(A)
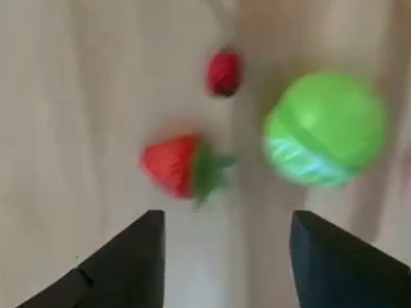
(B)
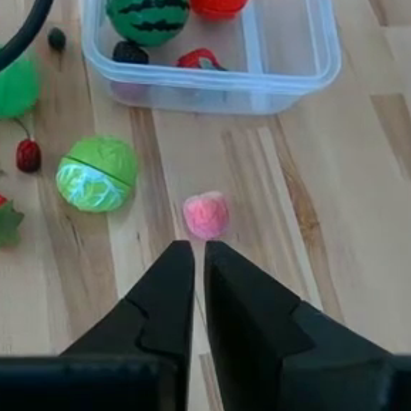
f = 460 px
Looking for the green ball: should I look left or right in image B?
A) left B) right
A
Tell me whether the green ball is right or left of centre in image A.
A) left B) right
B
